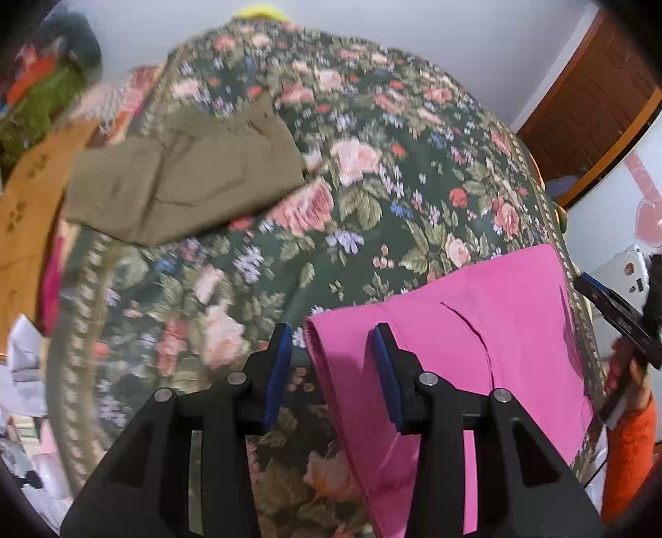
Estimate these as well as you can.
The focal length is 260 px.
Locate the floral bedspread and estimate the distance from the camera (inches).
(372, 198), 8.4 in

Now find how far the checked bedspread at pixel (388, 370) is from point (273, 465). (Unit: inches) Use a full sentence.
I don't see the checked bedspread anywhere in the frame.

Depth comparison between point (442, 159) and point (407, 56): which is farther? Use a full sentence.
Comparing point (407, 56) and point (442, 159), the more distant object is point (407, 56).

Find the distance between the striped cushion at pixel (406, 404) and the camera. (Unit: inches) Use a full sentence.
I can't see the striped cushion here.

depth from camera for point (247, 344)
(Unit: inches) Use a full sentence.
The z-distance from the camera to point (247, 344) is 6.0 in.

